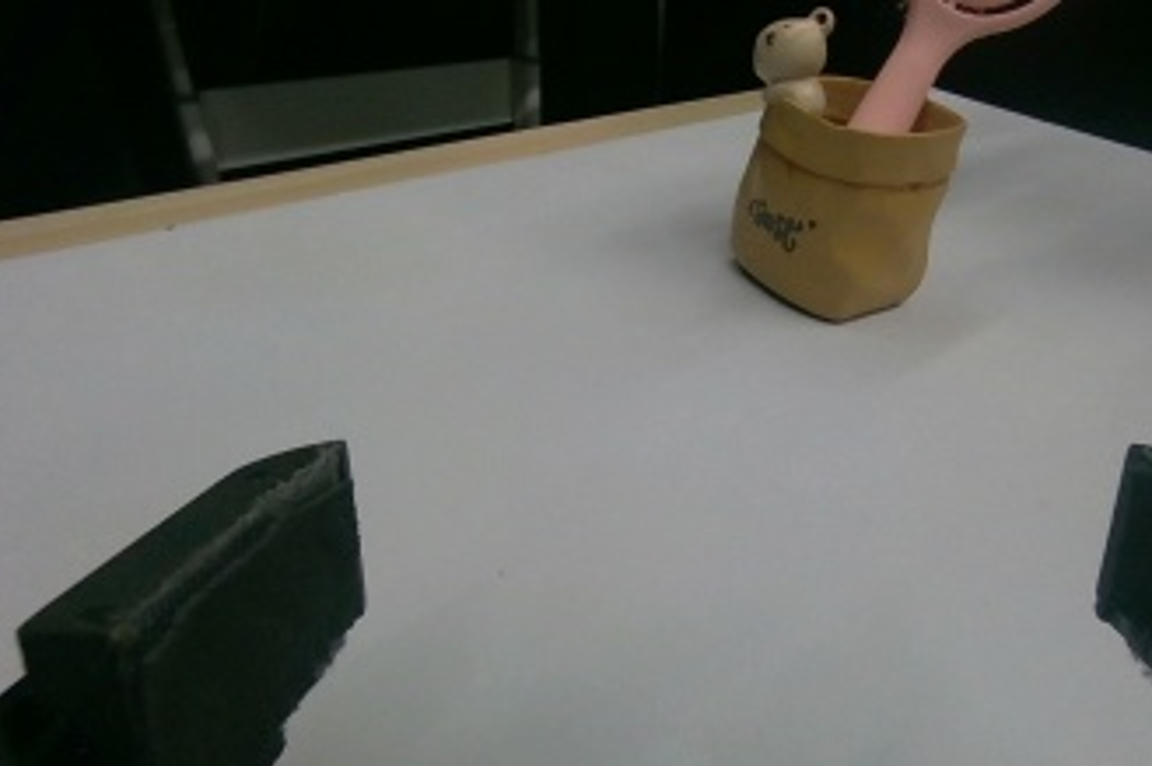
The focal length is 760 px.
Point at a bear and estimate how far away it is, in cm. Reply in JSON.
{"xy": [793, 57], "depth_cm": 28.3}
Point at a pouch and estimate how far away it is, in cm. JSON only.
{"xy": [849, 211], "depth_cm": 28.2}
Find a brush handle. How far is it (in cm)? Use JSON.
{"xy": [901, 78], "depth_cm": 29.3}
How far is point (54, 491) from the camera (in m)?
0.203
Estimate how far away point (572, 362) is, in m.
0.274
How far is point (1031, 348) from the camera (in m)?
0.315
